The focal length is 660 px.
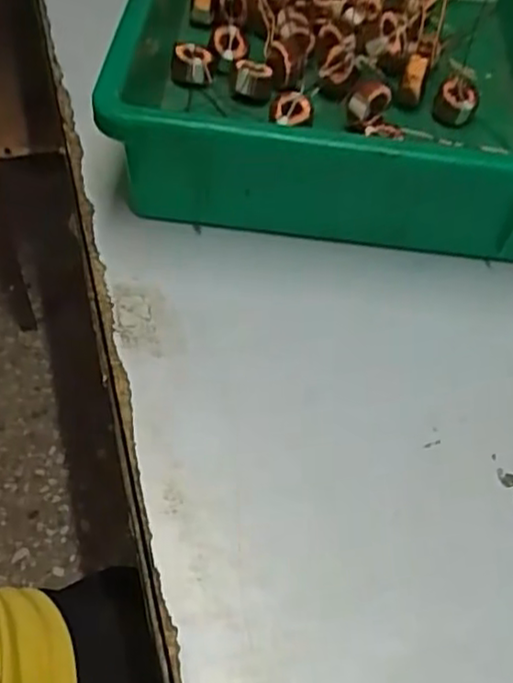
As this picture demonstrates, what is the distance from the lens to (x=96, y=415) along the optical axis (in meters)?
1.158

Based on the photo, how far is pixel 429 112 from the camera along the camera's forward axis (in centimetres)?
44.0

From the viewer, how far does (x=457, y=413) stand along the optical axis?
285 millimetres

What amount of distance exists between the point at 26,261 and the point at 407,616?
1264 mm

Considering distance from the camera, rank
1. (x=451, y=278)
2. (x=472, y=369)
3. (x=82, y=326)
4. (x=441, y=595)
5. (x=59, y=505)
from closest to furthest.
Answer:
(x=441, y=595) → (x=472, y=369) → (x=451, y=278) → (x=59, y=505) → (x=82, y=326)

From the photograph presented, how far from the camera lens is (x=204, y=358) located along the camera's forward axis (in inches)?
11.69

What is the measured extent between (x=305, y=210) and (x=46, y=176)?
949 mm

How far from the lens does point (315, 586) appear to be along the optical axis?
0.744 ft

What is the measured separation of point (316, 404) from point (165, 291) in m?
0.091

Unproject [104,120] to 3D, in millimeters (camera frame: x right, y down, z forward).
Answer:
(-64, -90, 299)

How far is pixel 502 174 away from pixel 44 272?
116.5 cm

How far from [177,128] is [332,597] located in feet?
0.659

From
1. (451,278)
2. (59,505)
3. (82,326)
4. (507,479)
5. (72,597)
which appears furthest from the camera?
(82,326)

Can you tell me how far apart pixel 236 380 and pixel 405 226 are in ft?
0.391

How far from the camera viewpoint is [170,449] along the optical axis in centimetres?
26.1

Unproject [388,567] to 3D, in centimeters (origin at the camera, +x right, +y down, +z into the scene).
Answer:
(4.9, 8.3, 23.4)

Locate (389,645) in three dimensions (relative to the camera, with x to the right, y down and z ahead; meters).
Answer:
(0.046, 0.106, 0.216)

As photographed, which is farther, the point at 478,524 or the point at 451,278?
the point at 451,278

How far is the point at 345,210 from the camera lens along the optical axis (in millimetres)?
335

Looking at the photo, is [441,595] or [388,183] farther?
[388,183]

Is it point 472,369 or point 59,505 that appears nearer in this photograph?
point 472,369

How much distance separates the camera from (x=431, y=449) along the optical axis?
27.4cm

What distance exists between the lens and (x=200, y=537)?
23.6 cm
